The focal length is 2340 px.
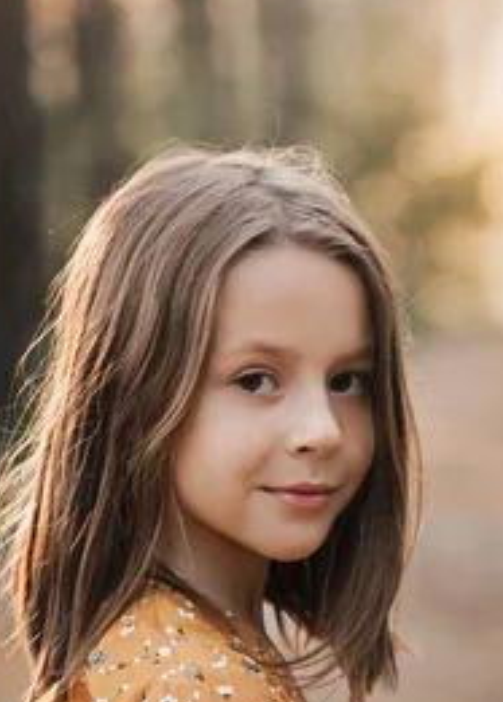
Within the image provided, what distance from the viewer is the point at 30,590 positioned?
209 cm

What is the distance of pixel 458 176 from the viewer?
27595 mm

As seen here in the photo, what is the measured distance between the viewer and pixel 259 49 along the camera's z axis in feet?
99.3

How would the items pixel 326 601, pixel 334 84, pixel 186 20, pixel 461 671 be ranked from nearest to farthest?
pixel 326 601 → pixel 461 671 → pixel 186 20 → pixel 334 84

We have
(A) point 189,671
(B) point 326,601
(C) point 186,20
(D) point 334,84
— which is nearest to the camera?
(A) point 189,671

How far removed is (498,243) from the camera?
3392cm

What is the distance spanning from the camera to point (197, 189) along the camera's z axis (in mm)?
2058

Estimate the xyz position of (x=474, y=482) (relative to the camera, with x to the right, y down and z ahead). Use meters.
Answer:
(1.48, 0.87, 15.53)

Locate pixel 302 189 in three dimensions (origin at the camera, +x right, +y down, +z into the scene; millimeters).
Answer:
(45, -141, 2064)

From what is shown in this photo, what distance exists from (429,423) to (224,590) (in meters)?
15.3

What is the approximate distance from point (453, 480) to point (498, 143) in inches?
582

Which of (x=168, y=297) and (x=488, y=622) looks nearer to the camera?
(x=168, y=297)

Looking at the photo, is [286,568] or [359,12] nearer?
[286,568]

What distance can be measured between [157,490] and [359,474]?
0.18m

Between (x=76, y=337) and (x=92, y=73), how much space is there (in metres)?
18.6

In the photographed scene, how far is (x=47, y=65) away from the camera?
22.0 meters

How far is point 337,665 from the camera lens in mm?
2126

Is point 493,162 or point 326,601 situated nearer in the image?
point 326,601

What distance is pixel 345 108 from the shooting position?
1100 inches

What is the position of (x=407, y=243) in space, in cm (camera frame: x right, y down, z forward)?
(181, -125, 2723)

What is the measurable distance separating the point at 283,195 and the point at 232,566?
330 millimetres

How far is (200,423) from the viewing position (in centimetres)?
199

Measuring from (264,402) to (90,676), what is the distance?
274mm
